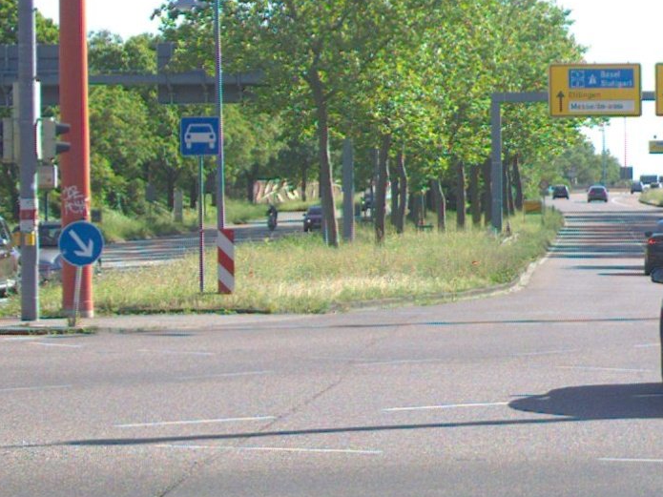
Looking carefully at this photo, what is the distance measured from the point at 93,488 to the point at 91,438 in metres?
3.91

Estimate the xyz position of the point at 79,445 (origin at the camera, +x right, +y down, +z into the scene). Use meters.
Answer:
(-1.62, 1.27, 21.29)

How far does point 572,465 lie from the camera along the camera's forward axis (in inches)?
780

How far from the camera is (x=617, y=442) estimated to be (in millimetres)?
21914

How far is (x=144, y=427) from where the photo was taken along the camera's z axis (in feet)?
76.4

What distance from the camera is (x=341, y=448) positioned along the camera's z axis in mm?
21107

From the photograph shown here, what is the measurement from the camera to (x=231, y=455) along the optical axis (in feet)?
67.4

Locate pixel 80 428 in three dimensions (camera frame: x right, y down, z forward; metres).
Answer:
(-1.77, 1.27, 23.30)

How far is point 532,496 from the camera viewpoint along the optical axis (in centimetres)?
1785

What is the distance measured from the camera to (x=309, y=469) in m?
19.5

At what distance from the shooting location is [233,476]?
18982mm

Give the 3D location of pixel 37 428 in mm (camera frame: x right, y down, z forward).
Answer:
(-2072, 1265, 23257)

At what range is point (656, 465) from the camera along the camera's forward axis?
19.8 m
